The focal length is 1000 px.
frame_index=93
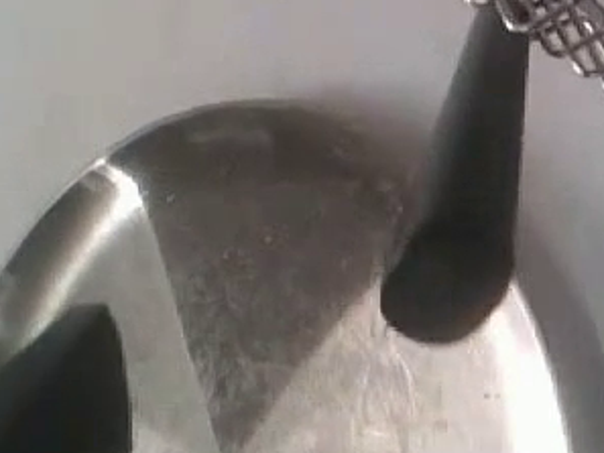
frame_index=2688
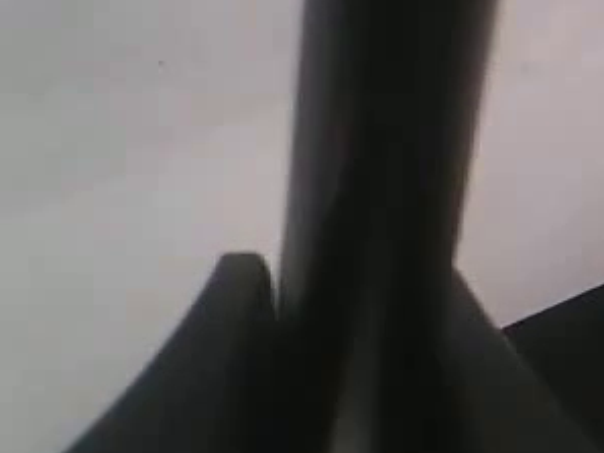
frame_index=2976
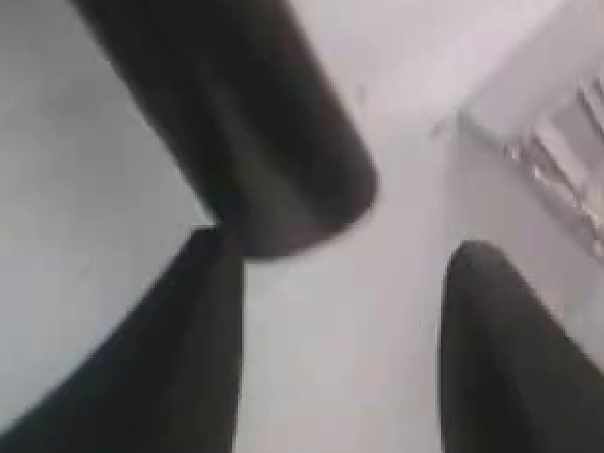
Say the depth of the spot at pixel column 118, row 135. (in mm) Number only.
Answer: 155
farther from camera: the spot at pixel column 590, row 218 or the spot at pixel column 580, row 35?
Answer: spot at pixel column 590, row 218
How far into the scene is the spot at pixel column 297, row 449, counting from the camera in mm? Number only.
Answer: 259
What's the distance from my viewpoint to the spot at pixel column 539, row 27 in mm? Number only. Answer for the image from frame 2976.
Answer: 205
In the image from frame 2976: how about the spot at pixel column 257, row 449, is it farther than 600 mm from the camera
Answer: no
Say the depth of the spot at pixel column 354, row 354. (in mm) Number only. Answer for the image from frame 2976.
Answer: 248
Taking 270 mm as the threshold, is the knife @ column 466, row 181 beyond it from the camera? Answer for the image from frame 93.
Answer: no
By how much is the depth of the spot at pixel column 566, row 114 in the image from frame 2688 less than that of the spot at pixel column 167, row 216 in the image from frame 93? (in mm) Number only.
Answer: 87
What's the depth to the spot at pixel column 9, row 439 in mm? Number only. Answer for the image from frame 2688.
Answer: 318
